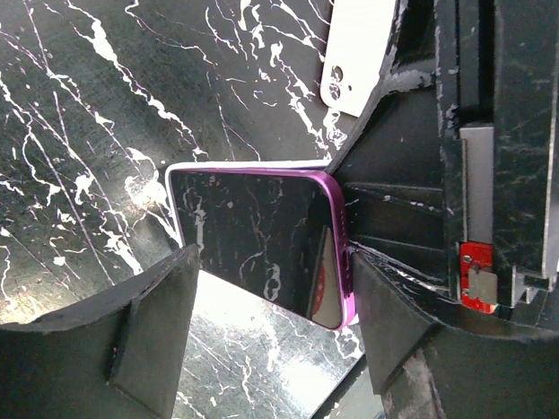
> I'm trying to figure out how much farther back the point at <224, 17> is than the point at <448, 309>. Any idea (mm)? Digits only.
200
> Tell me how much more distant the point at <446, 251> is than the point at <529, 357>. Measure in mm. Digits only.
45
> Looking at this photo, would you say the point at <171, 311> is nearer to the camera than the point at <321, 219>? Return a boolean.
True
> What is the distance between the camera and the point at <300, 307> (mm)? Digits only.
159
